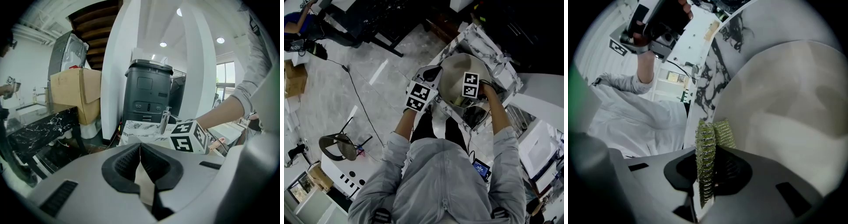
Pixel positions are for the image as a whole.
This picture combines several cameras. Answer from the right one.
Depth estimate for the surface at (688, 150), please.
Maybe 8.1 centimetres.
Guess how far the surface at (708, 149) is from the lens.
About 7.4 centimetres.
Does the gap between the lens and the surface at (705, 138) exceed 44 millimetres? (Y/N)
Y
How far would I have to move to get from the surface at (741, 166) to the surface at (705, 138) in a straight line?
approx 4.8 centimetres
